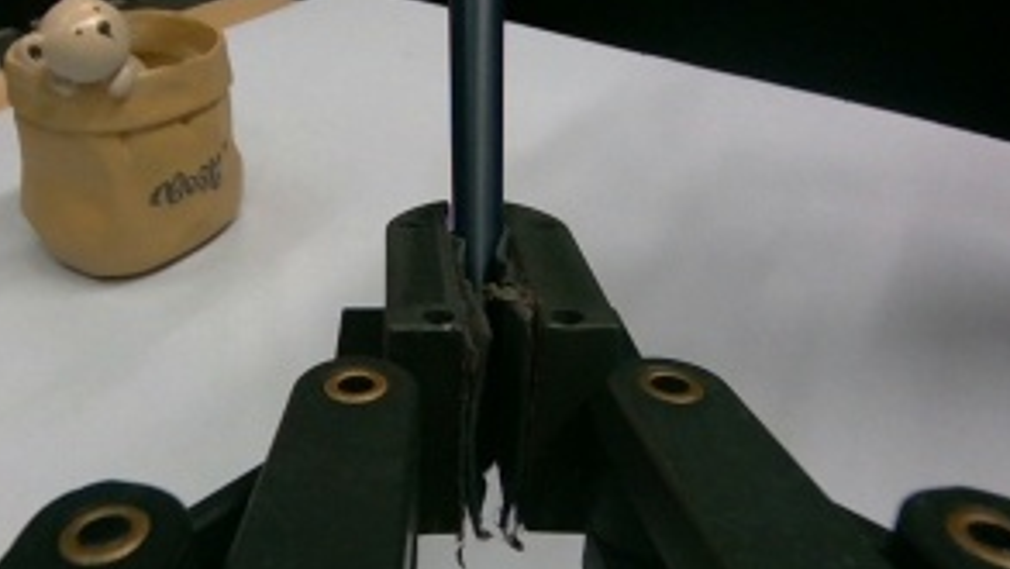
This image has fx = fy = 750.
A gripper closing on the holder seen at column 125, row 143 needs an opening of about 7.3 cm.
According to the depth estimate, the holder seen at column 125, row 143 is 25.5 cm from the camera.
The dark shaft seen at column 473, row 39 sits 8.7 cm from the camera.
